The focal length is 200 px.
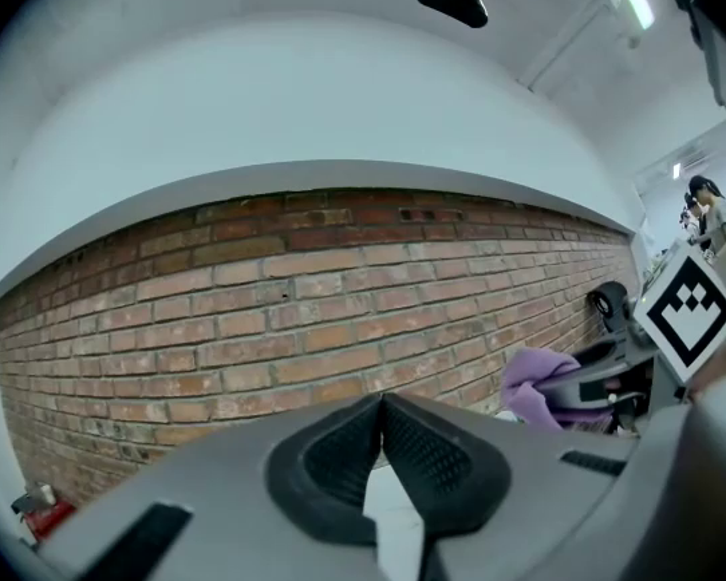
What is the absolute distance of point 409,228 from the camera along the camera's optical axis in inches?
20.95

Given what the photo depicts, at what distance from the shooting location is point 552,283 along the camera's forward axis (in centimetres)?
62.0

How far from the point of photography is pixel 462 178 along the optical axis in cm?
47.2

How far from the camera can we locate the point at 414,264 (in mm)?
511

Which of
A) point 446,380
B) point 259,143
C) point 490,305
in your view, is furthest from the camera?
point 490,305

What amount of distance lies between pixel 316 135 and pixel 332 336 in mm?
445

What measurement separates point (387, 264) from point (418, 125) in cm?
40.1

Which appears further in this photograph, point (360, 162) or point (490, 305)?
point (490, 305)

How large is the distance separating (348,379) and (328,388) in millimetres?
48

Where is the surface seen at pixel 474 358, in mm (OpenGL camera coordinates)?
(305, -186, -485)

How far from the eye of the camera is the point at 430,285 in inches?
19.95

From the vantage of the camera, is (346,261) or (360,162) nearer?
(360,162)

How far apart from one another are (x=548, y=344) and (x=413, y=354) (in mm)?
563

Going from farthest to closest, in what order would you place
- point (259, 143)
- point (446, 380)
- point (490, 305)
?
1. point (490, 305)
2. point (446, 380)
3. point (259, 143)

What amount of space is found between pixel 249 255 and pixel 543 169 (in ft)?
3.594

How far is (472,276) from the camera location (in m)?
0.540

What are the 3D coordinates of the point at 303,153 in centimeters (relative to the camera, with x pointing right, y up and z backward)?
(-12.4, 27.9, -36.0)

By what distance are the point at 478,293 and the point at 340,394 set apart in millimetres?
462

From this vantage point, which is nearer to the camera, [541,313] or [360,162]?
[360,162]

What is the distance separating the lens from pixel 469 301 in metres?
0.519

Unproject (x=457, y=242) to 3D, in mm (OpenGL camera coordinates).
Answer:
(280, 144, -555)

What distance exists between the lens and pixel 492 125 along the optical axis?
0.555m

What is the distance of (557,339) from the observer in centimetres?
56.4
